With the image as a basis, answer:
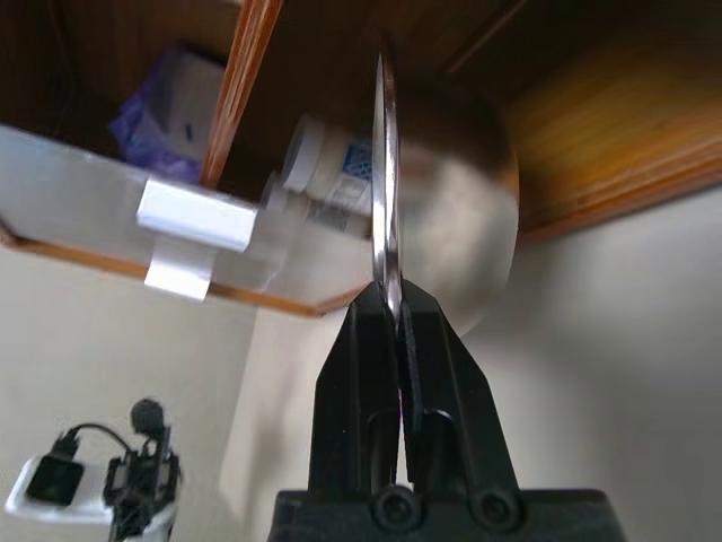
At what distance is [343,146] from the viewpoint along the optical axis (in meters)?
0.31

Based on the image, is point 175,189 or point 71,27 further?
point 71,27

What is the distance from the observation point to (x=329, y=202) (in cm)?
33.1

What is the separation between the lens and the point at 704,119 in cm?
15.9

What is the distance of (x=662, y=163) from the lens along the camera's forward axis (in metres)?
0.17

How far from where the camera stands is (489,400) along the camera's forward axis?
7.0 centimetres

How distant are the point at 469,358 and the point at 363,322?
2.1 cm

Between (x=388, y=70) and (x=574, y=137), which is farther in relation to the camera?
(x=574, y=137)

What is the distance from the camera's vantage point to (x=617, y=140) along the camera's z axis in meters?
0.19

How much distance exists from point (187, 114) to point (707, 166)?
1.165 ft

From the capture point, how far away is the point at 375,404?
0.232ft

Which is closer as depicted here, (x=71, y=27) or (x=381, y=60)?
(x=381, y=60)

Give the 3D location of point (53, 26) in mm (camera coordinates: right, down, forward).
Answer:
(-247, -200, 360)

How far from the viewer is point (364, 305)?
0.09 meters

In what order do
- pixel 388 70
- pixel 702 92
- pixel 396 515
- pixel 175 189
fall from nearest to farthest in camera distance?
pixel 396 515, pixel 388 70, pixel 702 92, pixel 175 189

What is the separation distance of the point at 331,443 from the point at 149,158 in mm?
349

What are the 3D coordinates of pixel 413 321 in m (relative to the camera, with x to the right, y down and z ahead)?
(0.011, 0.010, 0.084)

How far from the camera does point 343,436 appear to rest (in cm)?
6.7

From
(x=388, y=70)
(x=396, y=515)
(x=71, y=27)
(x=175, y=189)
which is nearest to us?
(x=396, y=515)

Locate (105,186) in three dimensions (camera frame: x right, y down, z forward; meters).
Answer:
(-0.134, -0.045, 0.236)

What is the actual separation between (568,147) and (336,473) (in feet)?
0.67

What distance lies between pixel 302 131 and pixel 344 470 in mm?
280

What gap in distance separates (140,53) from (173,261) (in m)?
0.19
